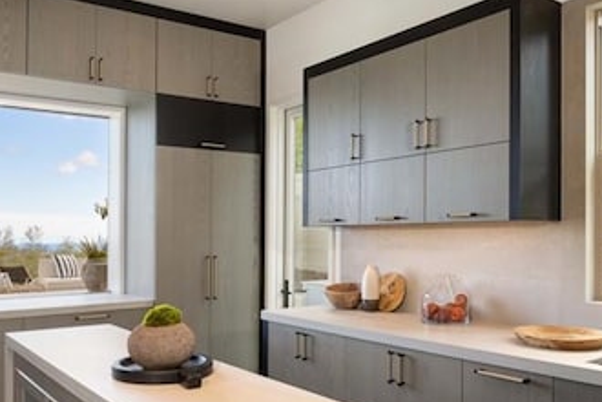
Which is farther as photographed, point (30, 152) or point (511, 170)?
point (30, 152)

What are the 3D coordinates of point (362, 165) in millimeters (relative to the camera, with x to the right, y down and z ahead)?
(333, -191, 3320)

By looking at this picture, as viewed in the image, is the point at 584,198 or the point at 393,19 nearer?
the point at 584,198

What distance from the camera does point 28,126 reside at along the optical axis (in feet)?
13.7

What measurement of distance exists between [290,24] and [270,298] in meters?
2.02

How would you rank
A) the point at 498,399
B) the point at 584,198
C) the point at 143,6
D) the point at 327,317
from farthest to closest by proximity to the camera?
the point at 143,6 → the point at 327,317 → the point at 584,198 → the point at 498,399

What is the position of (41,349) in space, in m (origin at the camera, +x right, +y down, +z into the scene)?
(-0.97, 0.56, 2.16)

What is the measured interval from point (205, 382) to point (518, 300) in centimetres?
171

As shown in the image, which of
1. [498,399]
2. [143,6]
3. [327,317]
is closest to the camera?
[498,399]

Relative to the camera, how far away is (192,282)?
4.14m

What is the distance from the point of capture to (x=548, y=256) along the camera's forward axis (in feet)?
8.99

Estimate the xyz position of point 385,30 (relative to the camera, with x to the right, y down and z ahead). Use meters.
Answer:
(0.50, -1.00, 3.62)

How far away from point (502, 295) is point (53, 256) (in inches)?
119

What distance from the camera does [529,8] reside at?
2.63 m

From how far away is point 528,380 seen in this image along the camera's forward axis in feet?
6.90

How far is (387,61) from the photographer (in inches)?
125

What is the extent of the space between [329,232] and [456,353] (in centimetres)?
179

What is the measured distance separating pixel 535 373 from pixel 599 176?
1.03 metres

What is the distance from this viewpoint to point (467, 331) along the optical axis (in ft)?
8.79

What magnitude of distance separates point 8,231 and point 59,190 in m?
0.45

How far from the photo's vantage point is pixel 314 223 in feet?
12.0

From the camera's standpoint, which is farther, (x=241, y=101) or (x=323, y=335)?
(x=241, y=101)

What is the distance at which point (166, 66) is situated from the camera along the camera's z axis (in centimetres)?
415
